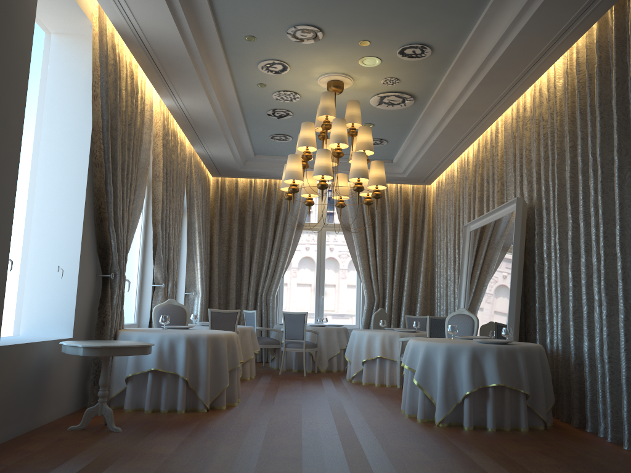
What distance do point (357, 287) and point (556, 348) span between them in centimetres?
650

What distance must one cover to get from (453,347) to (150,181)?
215 inches

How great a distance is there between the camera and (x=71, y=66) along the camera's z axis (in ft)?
19.6

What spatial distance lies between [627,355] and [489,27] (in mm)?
3647

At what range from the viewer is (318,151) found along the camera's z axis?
682 centimetres

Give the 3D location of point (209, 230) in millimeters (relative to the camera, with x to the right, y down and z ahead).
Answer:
(-2306, -141, 11926)

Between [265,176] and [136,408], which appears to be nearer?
[136,408]

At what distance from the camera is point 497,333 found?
720 cm

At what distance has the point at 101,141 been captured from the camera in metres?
5.84

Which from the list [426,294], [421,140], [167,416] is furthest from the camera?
[426,294]

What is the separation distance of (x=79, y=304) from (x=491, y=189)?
6142mm

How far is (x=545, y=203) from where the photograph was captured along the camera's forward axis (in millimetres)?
6731

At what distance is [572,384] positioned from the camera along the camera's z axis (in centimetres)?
577

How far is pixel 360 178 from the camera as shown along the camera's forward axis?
7.02 m

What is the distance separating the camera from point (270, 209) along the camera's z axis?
486 inches

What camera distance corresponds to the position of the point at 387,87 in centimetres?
781

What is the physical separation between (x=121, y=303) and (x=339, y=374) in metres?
4.88

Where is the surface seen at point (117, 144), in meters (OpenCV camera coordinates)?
(-2.23, -1.04, 6.16)

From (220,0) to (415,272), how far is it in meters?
8.09

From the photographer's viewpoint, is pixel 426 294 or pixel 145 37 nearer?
pixel 145 37

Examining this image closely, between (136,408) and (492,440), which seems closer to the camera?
(492,440)

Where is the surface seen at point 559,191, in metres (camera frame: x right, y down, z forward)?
(2.84, -0.53, 6.36)

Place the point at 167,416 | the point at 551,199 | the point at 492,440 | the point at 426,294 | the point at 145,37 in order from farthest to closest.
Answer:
the point at 426,294, the point at 551,199, the point at 145,37, the point at 167,416, the point at 492,440
